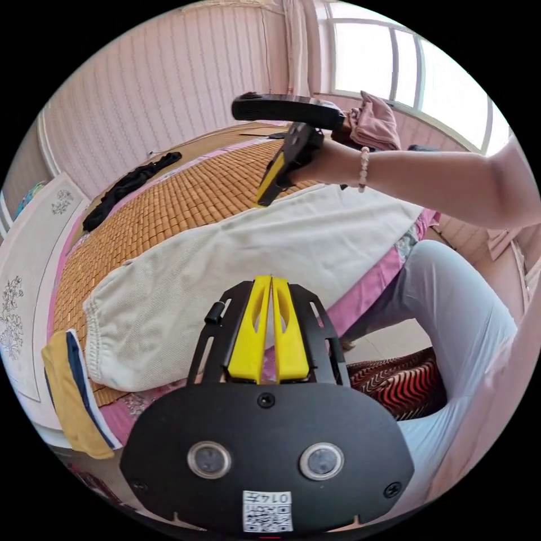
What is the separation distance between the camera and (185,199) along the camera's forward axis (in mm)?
564

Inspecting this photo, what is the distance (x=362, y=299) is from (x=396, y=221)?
333 millimetres

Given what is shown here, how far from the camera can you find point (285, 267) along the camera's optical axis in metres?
0.322

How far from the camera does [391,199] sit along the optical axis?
0.463 metres

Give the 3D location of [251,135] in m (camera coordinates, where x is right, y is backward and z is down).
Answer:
(-0.185, -1.093, -1.265)

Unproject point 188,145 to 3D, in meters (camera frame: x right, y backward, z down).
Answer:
(-0.918, -1.238, -1.433)

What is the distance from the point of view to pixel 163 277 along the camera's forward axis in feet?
0.918

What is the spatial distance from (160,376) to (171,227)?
1.526 ft

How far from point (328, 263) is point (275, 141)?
45.00 inches

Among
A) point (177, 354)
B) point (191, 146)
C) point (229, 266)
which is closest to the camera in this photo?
point (177, 354)

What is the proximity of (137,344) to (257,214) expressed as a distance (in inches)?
16.26

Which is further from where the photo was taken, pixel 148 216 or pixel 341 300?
pixel 148 216

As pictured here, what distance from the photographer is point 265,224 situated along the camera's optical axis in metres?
0.389

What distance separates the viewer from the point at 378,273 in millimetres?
356

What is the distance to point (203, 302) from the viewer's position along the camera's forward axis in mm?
272

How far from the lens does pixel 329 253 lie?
33.4 centimetres

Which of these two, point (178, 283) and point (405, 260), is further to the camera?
point (405, 260)

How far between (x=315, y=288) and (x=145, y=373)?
362 millimetres

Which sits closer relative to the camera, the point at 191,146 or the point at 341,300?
the point at 341,300

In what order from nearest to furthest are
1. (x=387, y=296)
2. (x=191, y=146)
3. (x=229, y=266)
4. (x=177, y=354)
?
(x=177, y=354) < (x=229, y=266) < (x=387, y=296) < (x=191, y=146)

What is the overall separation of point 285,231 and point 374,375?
1.510 ft

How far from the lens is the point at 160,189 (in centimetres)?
67.1

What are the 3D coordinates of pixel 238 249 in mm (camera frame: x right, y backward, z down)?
(-75, -343, -57)
